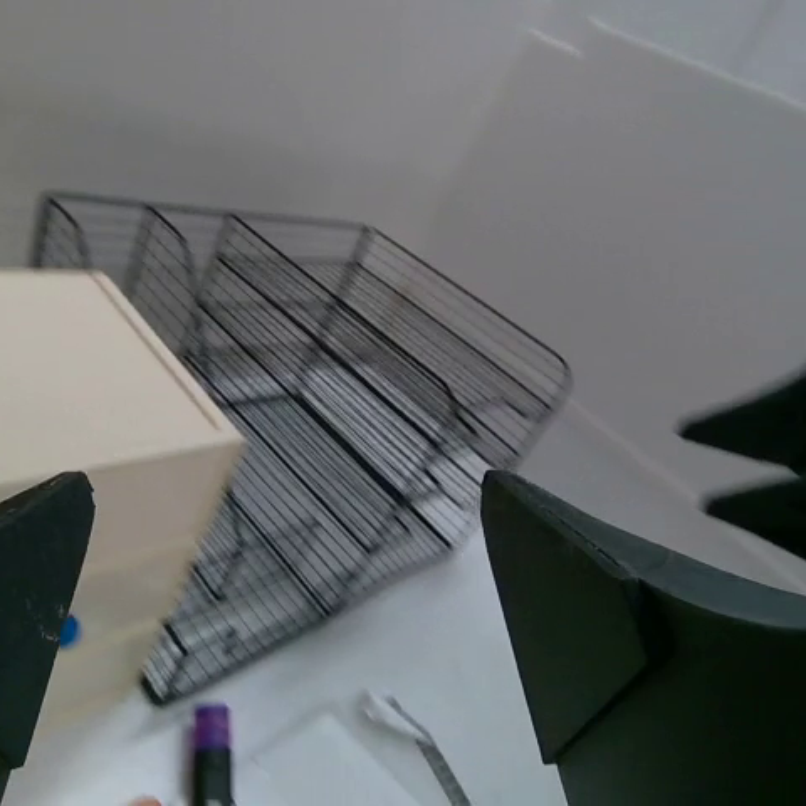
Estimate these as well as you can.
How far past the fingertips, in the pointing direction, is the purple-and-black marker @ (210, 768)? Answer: 0.7cm ahead.
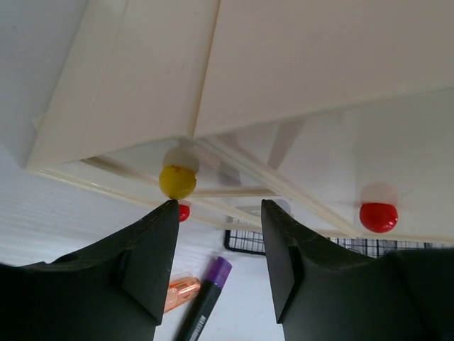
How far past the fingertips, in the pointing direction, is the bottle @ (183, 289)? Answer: 0.6cm ahead.
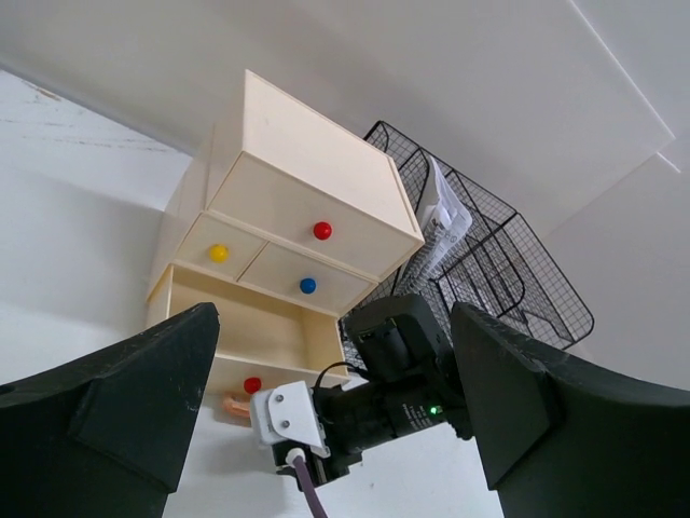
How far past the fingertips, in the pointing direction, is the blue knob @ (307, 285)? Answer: 21.2cm ahead.
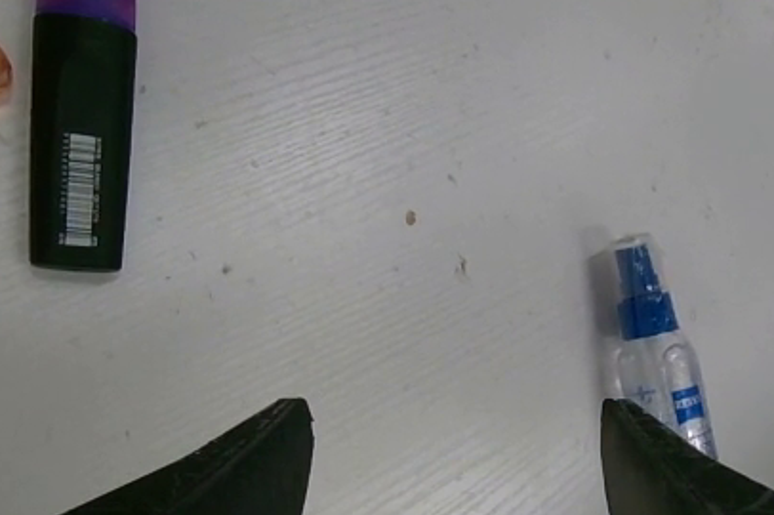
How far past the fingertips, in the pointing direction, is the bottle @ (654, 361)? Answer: 9.8cm ahead.
